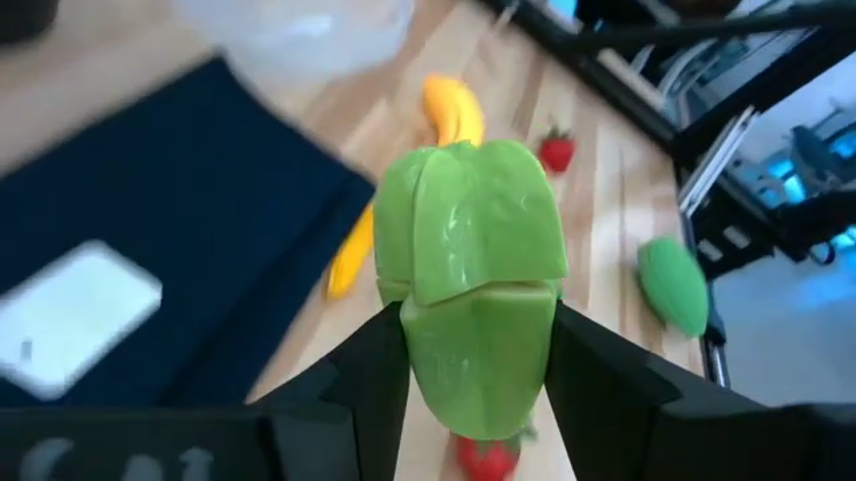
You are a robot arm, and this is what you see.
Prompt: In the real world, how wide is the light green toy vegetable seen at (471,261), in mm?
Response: Somewhere near 40 mm.

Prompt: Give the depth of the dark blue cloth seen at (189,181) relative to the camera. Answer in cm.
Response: 20.8 cm.

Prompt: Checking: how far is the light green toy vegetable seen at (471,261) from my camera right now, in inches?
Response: Approximately 3.6 in.

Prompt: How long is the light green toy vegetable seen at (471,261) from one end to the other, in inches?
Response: I'd guess 2.8 in.

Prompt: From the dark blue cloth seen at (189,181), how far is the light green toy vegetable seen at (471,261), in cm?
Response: Looks like 17.4 cm.

